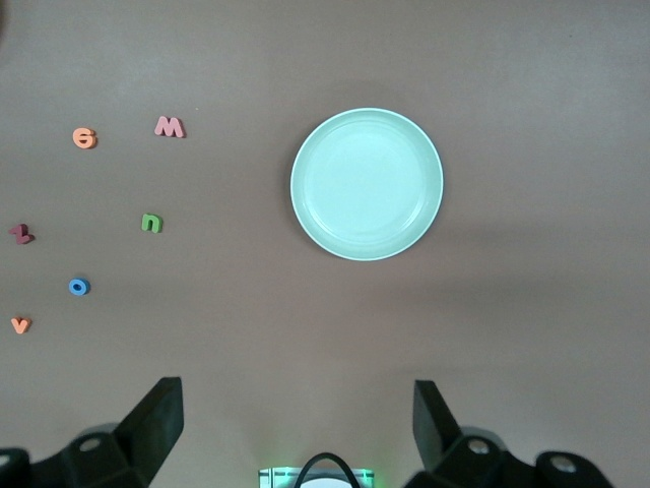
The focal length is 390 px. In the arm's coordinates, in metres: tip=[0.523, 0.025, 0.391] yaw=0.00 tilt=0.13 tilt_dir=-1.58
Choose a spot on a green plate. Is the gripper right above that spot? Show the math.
Green plate: at (367, 184)
Where the gripper would land: (317, 219)
Gap right in the picture ≈ 0.068 m
Gap up in the picture ≈ 0.047 m
Picture right, in the arm's axes = (cos(yaw), sin(yaw)) = (cos(0.00), sin(0.00)) = (1.000, 0.000)
Picture up, in the arm's axes = (-sin(yaw), cos(yaw)) = (0.000, 1.000)
Move = gap right × picture right + gap up × picture up = 0.068 × (1.000, 0.000) + 0.047 × (0.000, 1.000) = (0.068, 0.047) m
New position = tip + move = (0.523, 0.025) + (0.068, 0.047) = (0.591, 0.072) m
Length of the move = √(0.068² + 0.047²) = 0.083 m
Lined up (within 0.02 m)? 0.083 ≥ 0.02, so no
